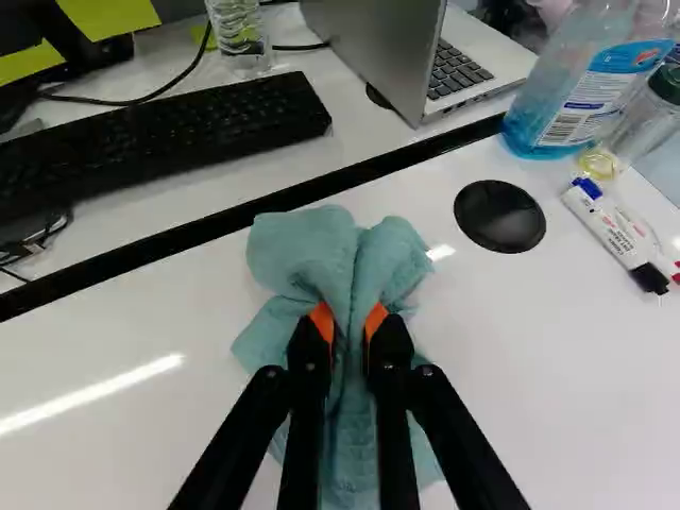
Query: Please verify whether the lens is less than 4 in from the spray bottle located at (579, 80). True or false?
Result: False
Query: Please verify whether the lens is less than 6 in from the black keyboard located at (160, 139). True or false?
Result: False
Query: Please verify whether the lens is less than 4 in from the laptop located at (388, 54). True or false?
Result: False
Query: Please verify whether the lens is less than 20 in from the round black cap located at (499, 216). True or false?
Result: True
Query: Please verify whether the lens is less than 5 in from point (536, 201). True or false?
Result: False
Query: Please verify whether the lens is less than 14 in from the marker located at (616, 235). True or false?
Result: True
